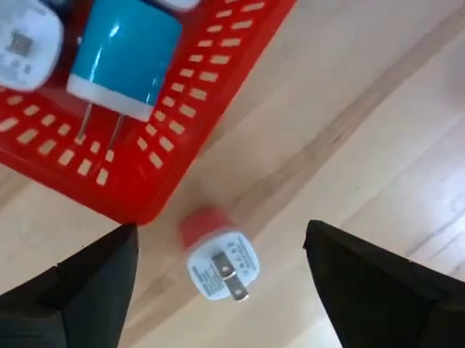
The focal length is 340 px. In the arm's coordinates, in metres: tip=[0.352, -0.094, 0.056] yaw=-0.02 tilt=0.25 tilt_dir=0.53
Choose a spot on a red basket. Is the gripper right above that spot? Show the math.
Red basket: pixel (19, 127)
Going straight down, the gripper lands at: (189, 187)
Offset right in the picture: about -0.068 m
Offset up in the picture: about 0.036 m
Picture right, in the arm's axes = (cos(yaw), sin(yaw)) = (cos(-0.02), sin(-0.02)) = (1.000, -0.020)
Picture up, in the arm's axes = (-sin(yaw), cos(yaw)) = (0.020, 1.000)
Move = offset right * picture right + offset up * picture up = -0.068 * (1.000, -0.020) + 0.036 * (0.020, 1.000) = (-0.067, 0.037) m
New position = tip + move = (0.352, -0.094) + (-0.067, 0.037) = (0.285, -0.057) m
Distance to move = sqrt((-0.067)^2 + 0.037^2) = 0.077 m
Lined up (within 0.02 m)? 0.077 >= 0.02, so no
